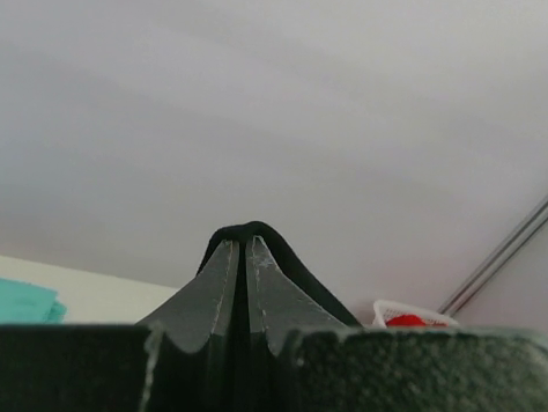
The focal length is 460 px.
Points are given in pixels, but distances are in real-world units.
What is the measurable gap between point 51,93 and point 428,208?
2.430 feet

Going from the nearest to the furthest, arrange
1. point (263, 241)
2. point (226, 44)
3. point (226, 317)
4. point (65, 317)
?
point (226, 317)
point (263, 241)
point (226, 44)
point (65, 317)

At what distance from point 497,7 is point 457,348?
835 mm

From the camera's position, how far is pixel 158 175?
0.785m

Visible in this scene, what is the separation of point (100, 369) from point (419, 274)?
1.113 meters

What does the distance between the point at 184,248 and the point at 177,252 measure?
17 millimetres

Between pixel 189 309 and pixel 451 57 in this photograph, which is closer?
pixel 189 309

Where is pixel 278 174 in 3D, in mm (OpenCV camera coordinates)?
(6, -58, 832)

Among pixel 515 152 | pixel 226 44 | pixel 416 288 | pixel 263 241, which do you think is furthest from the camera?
pixel 416 288

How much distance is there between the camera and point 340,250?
0.979m

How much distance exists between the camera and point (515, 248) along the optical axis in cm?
105.1

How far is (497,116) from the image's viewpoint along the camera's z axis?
849 mm

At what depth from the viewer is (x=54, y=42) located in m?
0.620

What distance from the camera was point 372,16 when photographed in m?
0.692

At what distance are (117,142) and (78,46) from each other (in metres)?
0.164

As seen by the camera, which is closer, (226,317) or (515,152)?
(226,317)

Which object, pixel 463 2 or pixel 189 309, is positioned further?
pixel 463 2

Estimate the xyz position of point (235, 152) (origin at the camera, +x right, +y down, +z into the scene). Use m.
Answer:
(-0.068, -0.094, 0.787)

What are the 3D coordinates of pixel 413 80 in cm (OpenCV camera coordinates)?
(23.4, -21.2, 77.2)

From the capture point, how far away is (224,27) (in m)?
0.657

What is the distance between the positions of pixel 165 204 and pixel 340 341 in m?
0.816

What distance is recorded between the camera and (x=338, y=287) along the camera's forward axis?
1.051m

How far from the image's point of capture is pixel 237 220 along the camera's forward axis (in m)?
0.878
